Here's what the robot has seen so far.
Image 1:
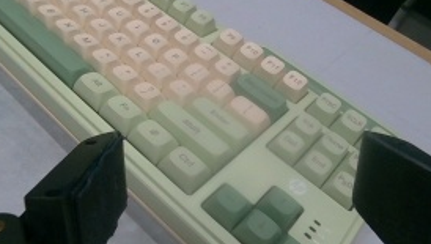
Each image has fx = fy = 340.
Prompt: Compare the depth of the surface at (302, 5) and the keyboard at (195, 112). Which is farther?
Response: Farther: the surface at (302, 5)

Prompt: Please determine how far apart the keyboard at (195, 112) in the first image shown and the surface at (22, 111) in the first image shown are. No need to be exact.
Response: Roughly 4 inches.

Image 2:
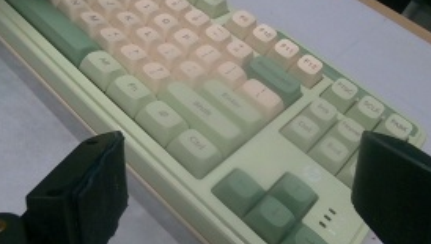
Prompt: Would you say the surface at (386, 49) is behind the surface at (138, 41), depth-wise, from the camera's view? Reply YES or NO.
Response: YES

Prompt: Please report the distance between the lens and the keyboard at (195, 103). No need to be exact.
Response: 7 inches, roughly.

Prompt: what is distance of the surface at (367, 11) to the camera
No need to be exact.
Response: Depth: 16 inches.

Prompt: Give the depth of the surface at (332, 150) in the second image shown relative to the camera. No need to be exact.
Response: It's 7 inches away.

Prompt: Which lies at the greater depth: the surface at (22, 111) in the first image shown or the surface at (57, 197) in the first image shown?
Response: My answer is the surface at (22, 111) in the first image shown.

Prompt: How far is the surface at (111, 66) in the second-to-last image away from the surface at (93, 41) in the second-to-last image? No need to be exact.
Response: My estimate is 1 inch.

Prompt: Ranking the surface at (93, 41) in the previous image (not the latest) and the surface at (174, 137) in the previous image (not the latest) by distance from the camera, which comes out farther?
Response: It's the surface at (93, 41) in the previous image (not the latest).

